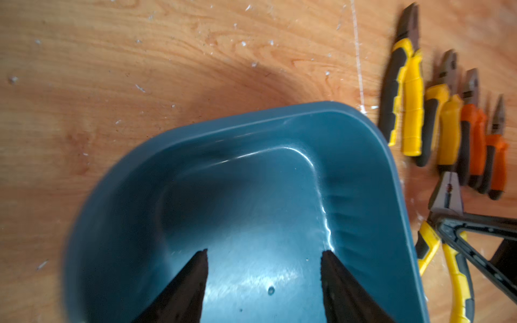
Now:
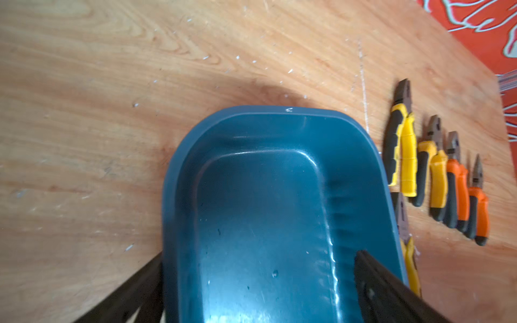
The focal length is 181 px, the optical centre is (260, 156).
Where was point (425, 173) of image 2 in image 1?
[433, 126]
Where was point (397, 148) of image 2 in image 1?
[397, 98]
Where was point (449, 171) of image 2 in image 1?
[464, 119]
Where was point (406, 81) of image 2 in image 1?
[413, 6]
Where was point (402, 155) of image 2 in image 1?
[404, 107]
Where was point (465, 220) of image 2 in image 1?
[479, 174]
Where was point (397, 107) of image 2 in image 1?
[400, 45]
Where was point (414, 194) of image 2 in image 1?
[419, 152]
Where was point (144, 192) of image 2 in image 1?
[51, 196]
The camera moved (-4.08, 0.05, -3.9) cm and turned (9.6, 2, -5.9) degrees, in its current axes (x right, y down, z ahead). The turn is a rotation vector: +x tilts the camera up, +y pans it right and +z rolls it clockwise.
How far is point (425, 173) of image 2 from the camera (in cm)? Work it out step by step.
Same point in image 1: (433, 126)
Lens distortion: small
With the camera's turn undone = (433, 126) rotated by (-9.6, -2, 5.9) degrees = (421, 174)
Shift in x = 421 - 425 = -4 px, too small to triangulate
Depth by eye ≈ 26.5 cm
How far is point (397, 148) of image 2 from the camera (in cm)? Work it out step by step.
Same point in image 1: (397, 98)
Lens distortion: small
With the camera's turn undone = (397, 98) rotated by (-9.6, -2, 5.9) degrees = (387, 144)
Shift in x = 387 - 397 = -10 px
Pixels from centre = 387 - 260 = 127 px
Depth = (focal length * move right - pixels from centre * move ahead) / shift = (181 * (-4.08) - 127 * (-3.9)) / (-10) = (-738.48 - (-495.3)) / (-10) = -243.18 / (-10) = 24.3 cm
